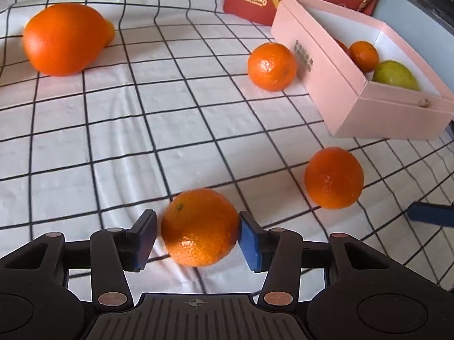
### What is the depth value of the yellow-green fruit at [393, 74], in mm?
roughly 264 millimeters

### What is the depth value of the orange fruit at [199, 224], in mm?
roughly 126 millimeters

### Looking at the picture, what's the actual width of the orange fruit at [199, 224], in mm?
roughly 38 millimeters

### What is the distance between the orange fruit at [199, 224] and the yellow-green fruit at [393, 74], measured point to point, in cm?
roughly 29.8 centimeters

